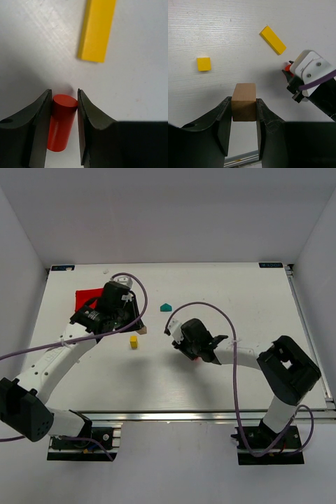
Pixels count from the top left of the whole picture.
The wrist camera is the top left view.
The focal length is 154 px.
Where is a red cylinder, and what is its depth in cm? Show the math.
Pixel: (61, 121)
Edges: (59, 151), (66, 94)
Size in the image = √((66 - 59)² + (151 - 94)²) = 57 px
True size ≈ 5.3 cm
Depth = focal length × true size / size in the image = 154 × 5.3 / 57 = 14.3 cm
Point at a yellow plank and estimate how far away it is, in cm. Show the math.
Pixel: (98, 19)
Edges: (84, 18), (112, 23)
Size in the image = √((112 - 84)² + (23 - 18)²) = 28 px
True size ≈ 2.7 cm
Depth = focal length × true size / size in the image = 154 × 2.7 / 28 = 14.8 cm
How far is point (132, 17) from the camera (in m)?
0.165
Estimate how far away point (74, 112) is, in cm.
13.6
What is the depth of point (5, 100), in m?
0.147
